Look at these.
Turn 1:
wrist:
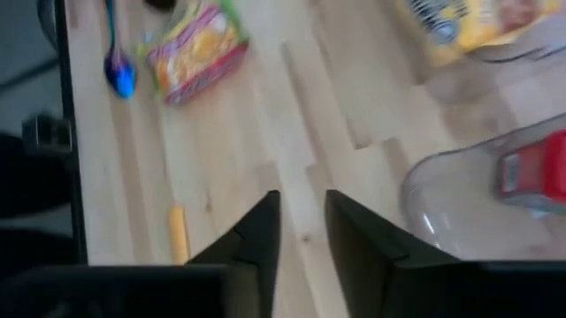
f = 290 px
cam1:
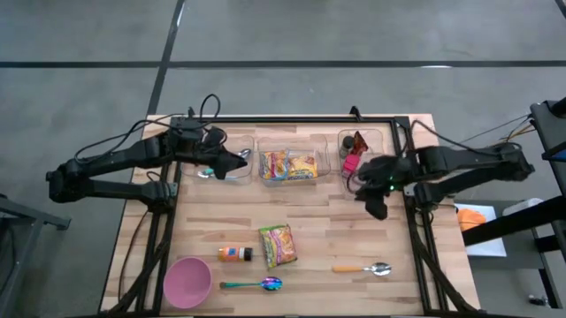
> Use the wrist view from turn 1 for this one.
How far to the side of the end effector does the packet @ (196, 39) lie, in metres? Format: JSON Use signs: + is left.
{"left_m": 0.109}
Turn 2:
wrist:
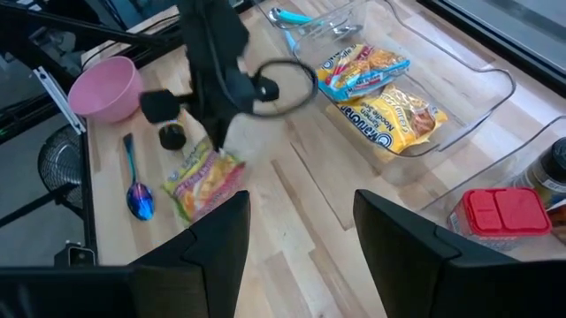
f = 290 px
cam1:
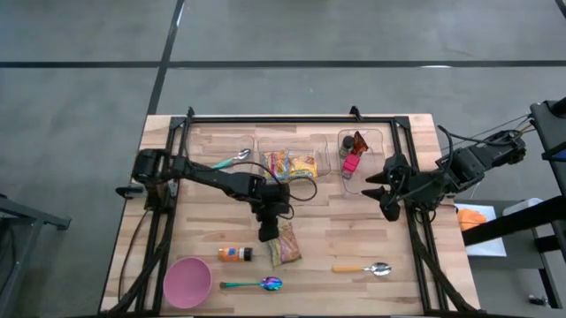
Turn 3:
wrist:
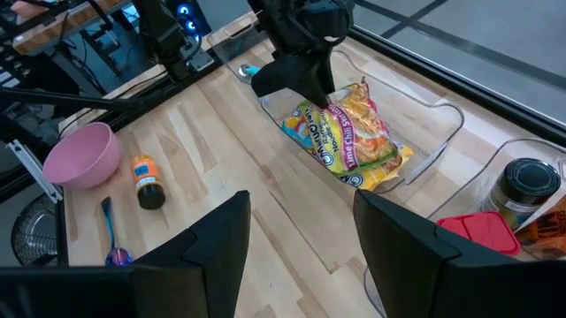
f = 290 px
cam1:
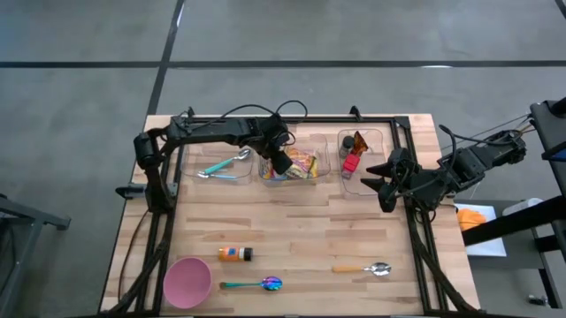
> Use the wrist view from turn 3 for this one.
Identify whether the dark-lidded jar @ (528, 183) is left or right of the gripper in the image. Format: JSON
{"estimate": "right"}
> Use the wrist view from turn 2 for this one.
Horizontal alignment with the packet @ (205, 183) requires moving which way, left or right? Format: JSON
{"estimate": "left"}
